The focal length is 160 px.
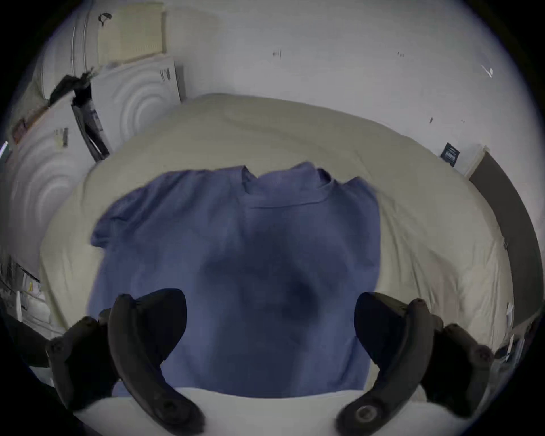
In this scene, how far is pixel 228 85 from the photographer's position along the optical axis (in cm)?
73.5

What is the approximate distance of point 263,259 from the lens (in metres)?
0.178

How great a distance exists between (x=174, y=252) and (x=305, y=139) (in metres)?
0.376

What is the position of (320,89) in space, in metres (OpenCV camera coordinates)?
(0.259, -0.702, 0.664)

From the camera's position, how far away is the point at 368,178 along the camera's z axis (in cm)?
29.5

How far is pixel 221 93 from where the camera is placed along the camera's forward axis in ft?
2.540

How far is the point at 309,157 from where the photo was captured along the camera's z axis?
12.49 inches

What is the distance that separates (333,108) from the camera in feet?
2.372

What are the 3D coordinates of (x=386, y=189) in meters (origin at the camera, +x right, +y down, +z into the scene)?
(0.240, -0.062, 0.282)

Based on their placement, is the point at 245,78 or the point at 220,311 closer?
the point at 220,311

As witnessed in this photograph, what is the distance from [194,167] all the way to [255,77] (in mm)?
812

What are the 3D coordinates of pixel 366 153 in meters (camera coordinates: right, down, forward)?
(0.259, -0.181, 0.374)

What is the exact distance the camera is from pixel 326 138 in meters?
0.395

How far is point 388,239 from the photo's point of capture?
0.686 ft

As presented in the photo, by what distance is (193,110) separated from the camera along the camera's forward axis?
0.524 m

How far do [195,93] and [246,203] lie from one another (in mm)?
1105

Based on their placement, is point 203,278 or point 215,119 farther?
point 215,119

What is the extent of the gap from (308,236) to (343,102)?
89.3cm

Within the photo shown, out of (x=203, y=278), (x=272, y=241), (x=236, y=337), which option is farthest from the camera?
(x=272, y=241)

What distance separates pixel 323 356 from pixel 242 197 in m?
0.226

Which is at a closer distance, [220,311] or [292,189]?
[220,311]

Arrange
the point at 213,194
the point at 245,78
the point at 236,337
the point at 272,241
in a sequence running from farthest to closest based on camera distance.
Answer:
the point at 245,78, the point at 213,194, the point at 272,241, the point at 236,337

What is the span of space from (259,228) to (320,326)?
136 mm
